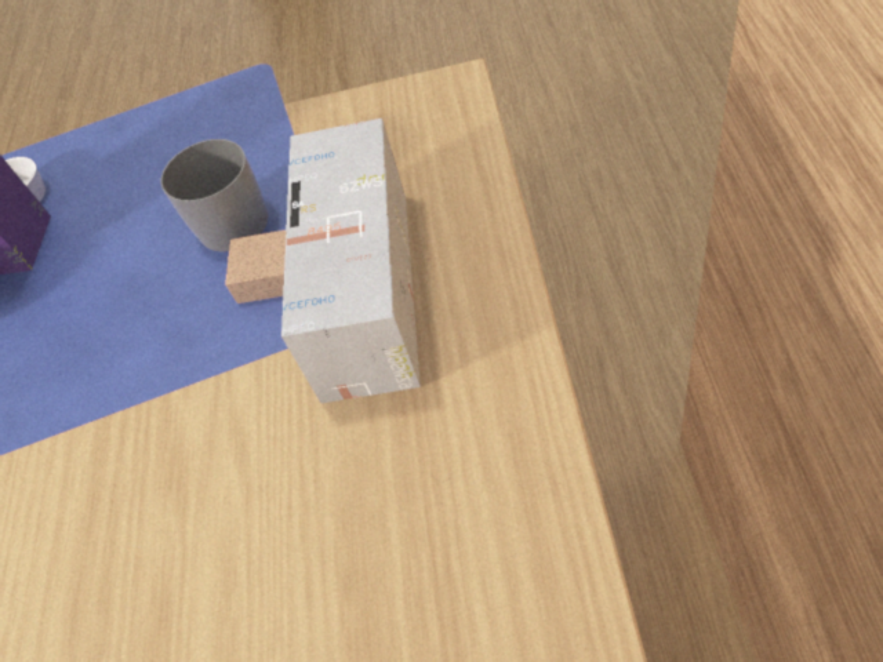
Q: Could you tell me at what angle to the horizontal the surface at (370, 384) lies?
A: 90°.
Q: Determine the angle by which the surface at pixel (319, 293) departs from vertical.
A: 90°.
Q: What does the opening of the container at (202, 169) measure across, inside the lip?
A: 0.071 m.
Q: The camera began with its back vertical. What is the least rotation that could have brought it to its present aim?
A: 53°.
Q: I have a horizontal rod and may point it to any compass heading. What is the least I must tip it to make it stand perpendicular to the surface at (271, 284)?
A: 0°.
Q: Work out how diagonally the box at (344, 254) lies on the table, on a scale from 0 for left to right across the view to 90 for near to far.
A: 85°.
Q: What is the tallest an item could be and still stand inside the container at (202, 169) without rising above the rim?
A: 0.062 m.
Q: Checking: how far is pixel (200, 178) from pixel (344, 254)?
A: 0.230 m.
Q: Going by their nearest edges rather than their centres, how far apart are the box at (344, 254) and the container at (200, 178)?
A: 0.046 m.
